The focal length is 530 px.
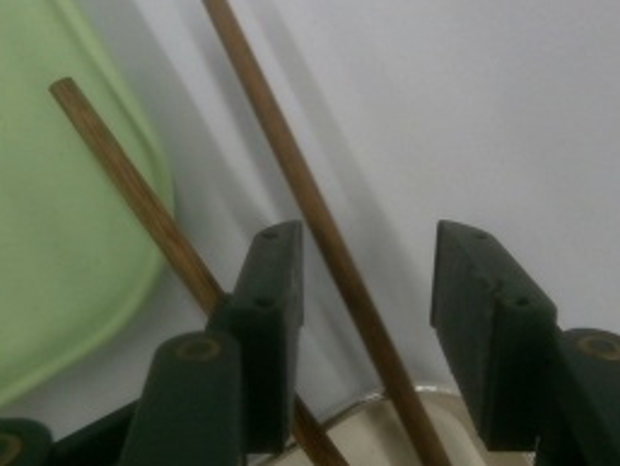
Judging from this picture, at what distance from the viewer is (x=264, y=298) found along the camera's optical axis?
0.244 feet

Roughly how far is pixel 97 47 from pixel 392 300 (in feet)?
0.28

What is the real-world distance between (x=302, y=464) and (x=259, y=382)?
61 mm

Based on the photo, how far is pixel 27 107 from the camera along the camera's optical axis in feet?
0.36

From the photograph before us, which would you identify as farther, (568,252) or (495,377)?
(568,252)

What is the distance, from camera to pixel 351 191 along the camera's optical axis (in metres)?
0.12

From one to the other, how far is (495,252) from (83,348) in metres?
0.09

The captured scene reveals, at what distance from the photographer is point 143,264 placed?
114 millimetres

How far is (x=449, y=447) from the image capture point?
0.13m

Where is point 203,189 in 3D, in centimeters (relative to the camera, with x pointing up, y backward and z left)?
(1.0, -11.9, 2.4)

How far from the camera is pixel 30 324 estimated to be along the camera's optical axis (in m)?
0.11

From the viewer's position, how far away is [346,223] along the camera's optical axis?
12.3cm

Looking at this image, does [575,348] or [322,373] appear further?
[322,373]

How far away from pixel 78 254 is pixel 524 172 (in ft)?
0.34

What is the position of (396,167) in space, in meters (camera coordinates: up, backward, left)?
(0.015, -0.123, -0.021)

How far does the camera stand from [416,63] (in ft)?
0.40

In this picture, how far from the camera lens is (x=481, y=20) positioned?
0.401ft

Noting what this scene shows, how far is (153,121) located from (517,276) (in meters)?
0.08

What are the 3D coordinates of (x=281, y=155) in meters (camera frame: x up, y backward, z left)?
(0.017, -0.119, 0.006)

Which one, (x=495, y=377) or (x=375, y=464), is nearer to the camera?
(x=495, y=377)
